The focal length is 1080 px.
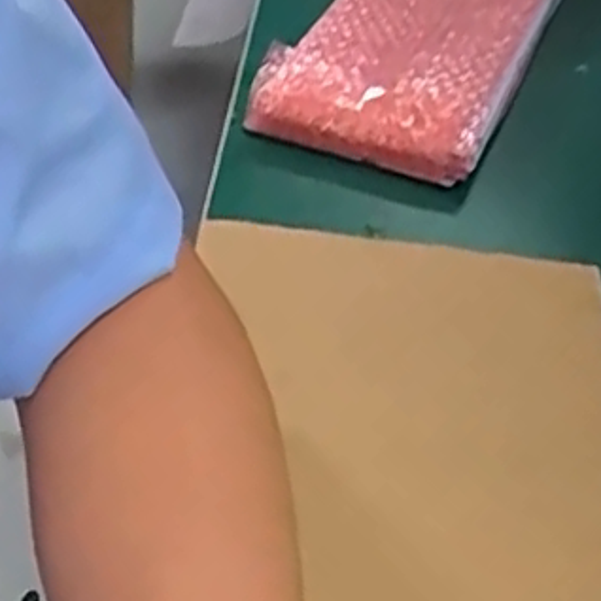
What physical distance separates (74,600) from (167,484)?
4.2 centimetres

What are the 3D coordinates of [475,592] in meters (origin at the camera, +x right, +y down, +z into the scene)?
(0.067, 0.112, 0.414)

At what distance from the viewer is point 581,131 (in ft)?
2.365

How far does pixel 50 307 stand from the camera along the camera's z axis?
0.339 m

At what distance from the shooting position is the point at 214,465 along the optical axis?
32.1 cm

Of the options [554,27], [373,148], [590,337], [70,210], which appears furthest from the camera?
[554,27]

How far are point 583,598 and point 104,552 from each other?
191 millimetres

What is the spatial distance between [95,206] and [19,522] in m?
1.159

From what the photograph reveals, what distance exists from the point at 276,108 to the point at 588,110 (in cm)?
21.7

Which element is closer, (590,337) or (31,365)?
(31,365)

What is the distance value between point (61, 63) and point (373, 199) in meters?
0.269

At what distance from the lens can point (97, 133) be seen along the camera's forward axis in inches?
13.75

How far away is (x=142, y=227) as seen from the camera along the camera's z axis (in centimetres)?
36.0

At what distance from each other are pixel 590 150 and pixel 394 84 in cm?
16.2

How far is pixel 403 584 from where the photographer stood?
432mm

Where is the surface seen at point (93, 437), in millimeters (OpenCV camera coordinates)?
(-63, 42, 325)

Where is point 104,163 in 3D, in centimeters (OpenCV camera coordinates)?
(-6.4, -4.5, 35.3)

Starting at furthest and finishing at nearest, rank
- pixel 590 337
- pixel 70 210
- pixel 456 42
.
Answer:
pixel 456 42 → pixel 590 337 → pixel 70 210

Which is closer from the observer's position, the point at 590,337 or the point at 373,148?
the point at 590,337

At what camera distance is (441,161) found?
0.594m

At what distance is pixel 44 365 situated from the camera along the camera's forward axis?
350 millimetres

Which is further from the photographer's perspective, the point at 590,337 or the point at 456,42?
the point at 456,42

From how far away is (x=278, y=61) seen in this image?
620mm
